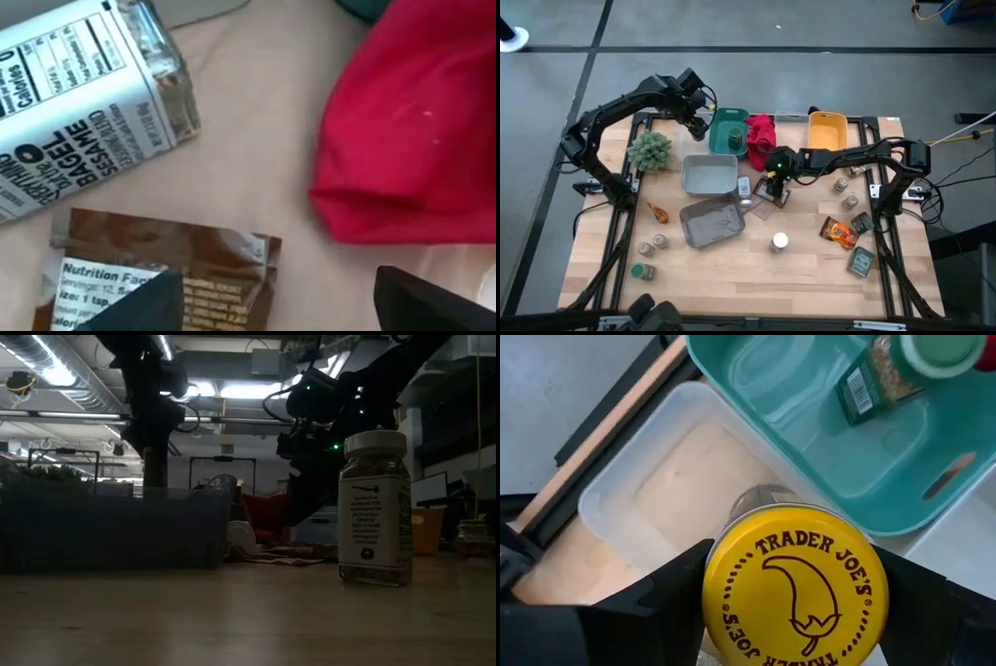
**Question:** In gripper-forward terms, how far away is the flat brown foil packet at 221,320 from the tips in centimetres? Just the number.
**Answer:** 2.0

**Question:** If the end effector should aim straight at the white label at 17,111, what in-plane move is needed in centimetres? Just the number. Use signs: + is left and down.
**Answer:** [7.3, -4.1]

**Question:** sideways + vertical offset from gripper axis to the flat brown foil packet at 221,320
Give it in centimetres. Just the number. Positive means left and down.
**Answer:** [1.6, 2.3]

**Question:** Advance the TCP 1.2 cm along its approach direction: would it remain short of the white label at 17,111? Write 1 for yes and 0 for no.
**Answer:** 1

